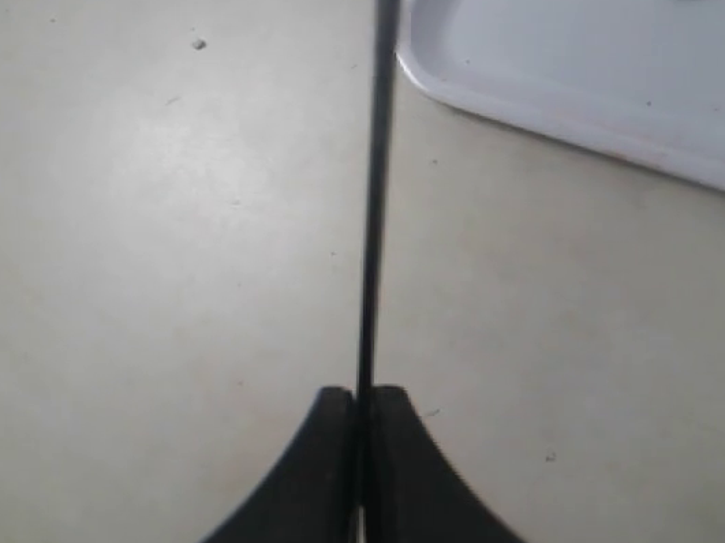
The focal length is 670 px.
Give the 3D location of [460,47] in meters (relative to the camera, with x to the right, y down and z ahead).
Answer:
(0.035, -0.080, 0.240)

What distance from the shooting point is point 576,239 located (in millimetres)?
214

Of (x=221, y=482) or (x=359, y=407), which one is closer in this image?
(x=359, y=407)

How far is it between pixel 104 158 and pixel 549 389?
0.711ft

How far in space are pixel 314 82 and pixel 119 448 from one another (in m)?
0.17

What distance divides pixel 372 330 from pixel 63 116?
19.2 centimetres

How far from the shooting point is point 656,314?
0.20 meters

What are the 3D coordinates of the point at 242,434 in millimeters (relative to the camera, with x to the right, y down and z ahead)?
(-45, 61, 253)

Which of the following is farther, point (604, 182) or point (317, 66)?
point (317, 66)

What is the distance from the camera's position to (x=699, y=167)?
19.7 cm

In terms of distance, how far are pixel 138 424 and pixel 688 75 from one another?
0.24 metres

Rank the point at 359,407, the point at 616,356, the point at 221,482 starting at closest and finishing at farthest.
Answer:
the point at 359,407 → the point at 616,356 → the point at 221,482

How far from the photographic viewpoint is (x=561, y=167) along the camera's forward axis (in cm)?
21.9

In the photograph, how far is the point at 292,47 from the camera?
27.1 centimetres

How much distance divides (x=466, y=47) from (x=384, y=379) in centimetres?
12.2

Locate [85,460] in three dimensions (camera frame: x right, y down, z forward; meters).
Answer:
(-0.114, 0.078, 0.283)

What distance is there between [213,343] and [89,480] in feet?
0.26

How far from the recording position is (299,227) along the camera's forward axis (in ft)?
0.84

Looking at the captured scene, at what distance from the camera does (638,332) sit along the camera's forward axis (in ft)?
0.66

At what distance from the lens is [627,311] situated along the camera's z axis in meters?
0.20

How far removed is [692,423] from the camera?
19.3 centimetres

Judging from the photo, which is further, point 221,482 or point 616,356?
point 221,482

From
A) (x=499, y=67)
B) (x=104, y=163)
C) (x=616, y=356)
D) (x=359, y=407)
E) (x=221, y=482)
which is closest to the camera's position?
(x=359, y=407)
